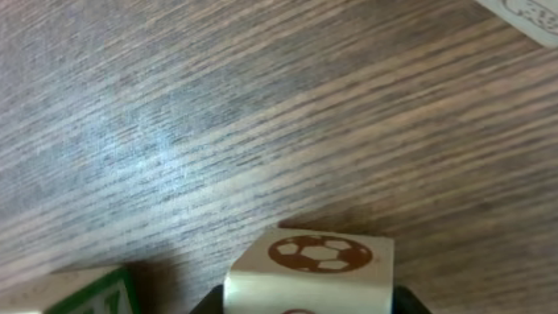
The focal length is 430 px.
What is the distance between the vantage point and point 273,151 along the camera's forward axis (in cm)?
10.8

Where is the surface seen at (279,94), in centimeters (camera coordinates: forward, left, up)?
(10.6, 0.0, 1.5)

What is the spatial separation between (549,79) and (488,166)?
0.022 m

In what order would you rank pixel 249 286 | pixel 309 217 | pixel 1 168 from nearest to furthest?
1. pixel 249 286
2. pixel 309 217
3. pixel 1 168

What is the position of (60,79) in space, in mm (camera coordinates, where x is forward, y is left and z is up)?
(126, 62, 22)

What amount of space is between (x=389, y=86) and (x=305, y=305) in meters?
0.051

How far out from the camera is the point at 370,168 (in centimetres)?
10.1

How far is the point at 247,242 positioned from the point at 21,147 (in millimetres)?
76

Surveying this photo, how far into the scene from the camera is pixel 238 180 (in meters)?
0.112

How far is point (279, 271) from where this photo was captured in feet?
0.273

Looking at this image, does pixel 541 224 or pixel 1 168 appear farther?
pixel 1 168

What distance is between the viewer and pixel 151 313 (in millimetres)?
127

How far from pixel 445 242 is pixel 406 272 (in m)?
0.012

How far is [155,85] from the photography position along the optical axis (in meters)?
0.117

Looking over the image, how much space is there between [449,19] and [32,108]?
0.118m

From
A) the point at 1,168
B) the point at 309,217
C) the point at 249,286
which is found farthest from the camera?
the point at 1,168

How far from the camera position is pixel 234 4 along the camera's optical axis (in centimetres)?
10.6

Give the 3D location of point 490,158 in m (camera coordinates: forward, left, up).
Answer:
(0.092, -0.047, 0.000)

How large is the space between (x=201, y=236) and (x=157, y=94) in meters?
0.040

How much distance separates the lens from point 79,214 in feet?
0.430

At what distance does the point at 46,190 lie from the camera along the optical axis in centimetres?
13.4

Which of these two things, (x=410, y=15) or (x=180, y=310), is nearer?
(x=410, y=15)

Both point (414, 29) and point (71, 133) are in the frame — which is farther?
point (71, 133)
